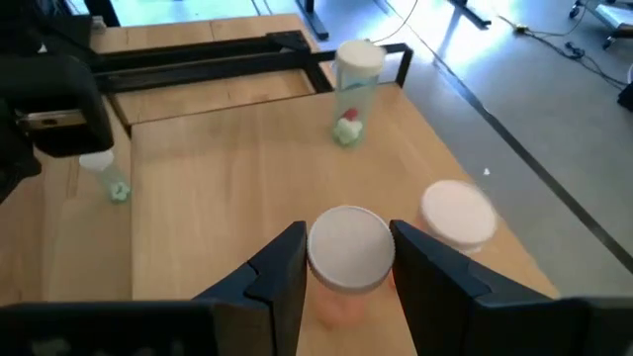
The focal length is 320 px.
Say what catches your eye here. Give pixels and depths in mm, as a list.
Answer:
- green-tinted bottle (354,77): 173 mm

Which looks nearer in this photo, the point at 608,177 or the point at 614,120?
the point at 608,177

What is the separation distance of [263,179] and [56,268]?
0.800 feet

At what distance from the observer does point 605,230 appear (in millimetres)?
1392

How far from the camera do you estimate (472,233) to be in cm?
10.7

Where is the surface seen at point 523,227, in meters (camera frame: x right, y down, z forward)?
(0.863, 0.212, 1.368)

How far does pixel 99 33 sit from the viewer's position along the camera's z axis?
1.689ft

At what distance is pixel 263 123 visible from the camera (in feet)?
0.710

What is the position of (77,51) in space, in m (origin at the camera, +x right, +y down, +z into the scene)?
(-0.340, -0.175, 0.437)

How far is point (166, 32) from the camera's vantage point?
54.0 centimetres

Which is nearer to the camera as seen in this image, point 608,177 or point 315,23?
point 608,177

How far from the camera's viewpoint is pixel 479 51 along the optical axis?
7.443 feet

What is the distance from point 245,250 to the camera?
0.160m

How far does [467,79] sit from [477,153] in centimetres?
66.6

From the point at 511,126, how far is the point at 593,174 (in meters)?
0.454

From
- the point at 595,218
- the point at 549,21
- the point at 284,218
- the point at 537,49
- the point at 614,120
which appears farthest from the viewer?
the point at 549,21

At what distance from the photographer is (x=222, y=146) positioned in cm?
20.1

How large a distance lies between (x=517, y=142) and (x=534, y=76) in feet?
2.457
